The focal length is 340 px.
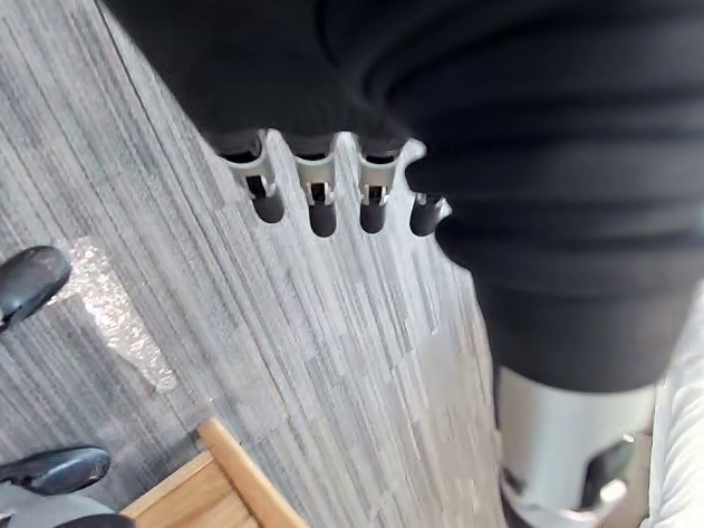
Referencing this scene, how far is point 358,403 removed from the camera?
88.6 cm

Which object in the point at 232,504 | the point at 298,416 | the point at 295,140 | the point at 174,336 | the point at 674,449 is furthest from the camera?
the point at 674,449

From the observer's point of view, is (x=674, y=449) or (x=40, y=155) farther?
(x=674, y=449)

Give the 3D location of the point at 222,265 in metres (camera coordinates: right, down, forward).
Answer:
(-0.242, 0.003, 0.635)

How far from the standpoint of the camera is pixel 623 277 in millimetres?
48

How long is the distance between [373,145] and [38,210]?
57.5 centimetres

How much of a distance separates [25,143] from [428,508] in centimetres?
139.0

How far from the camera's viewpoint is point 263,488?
45.2cm

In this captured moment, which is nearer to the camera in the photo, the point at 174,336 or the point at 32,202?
the point at 32,202

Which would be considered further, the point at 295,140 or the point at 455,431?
the point at 455,431

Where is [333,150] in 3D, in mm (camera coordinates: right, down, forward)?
(-7, -44, 133)

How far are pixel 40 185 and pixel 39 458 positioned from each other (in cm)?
38.0

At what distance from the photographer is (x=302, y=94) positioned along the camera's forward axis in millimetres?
78

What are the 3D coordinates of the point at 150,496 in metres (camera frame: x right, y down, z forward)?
(-0.302, 0.348, 0.501)

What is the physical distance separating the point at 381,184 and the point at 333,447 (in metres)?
0.860

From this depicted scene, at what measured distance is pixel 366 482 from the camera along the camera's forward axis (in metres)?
0.927

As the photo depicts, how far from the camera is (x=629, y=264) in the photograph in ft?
0.154

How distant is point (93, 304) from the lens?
52.1cm

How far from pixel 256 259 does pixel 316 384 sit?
33.5cm

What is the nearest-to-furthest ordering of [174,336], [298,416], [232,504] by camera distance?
[232,504], [174,336], [298,416]

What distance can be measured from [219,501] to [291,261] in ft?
1.414

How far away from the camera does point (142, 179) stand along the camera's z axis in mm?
549

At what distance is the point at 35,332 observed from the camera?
482 millimetres
